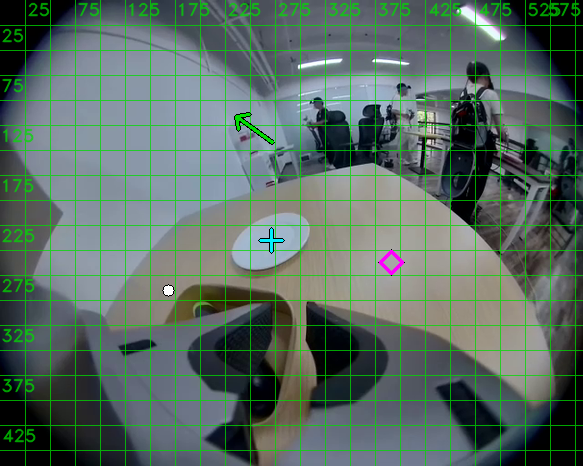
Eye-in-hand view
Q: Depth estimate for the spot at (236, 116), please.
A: It's 1.427 meters away.
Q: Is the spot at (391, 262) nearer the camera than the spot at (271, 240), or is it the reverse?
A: Pretty sure it's the spot at (391, 262).
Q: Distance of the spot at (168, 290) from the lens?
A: 0.225 meters from the camera.
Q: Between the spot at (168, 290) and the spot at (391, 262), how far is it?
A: About 0.409 meters, straight-line.
